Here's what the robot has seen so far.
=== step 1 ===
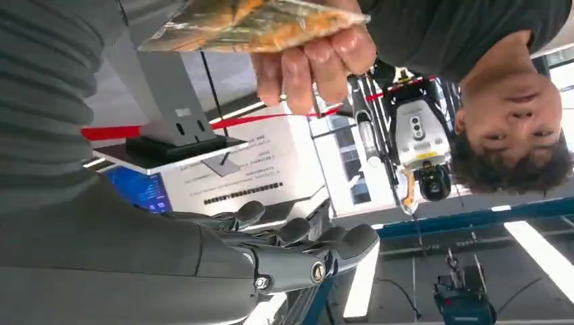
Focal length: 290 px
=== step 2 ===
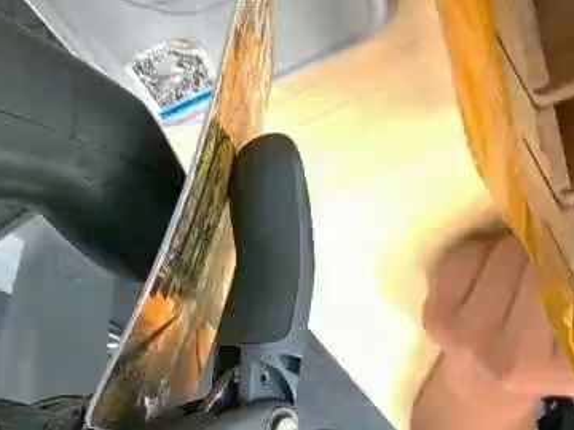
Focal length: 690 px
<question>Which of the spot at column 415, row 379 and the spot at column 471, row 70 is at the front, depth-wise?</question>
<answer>spot at column 471, row 70</answer>
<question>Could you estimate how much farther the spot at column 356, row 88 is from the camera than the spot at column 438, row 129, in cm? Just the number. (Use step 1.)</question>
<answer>25</answer>
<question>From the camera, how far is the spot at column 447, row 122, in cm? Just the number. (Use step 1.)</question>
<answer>164</answer>
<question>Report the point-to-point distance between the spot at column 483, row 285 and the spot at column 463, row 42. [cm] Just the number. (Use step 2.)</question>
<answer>22</answer>
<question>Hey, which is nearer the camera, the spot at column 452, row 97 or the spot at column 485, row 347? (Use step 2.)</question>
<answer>spot at column 452, row 97</answer>
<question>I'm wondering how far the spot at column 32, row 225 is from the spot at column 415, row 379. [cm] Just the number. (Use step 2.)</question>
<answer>110</answer>
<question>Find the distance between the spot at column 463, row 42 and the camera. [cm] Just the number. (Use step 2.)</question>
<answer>20</answer>
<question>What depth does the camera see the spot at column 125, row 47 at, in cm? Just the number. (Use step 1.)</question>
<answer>105</answer>
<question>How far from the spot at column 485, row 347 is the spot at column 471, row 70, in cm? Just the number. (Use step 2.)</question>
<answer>23</answer>
